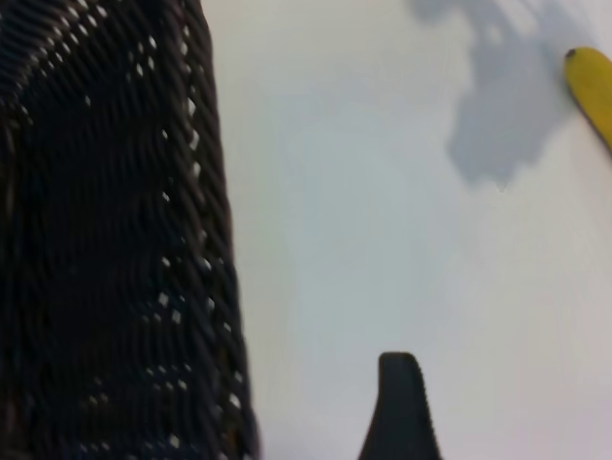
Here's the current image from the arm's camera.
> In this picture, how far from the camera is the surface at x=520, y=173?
Roughly 321 millimetres
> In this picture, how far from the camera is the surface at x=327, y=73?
Roughly 241 millimetres
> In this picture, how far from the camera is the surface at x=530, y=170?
Roughly 329 millimetres
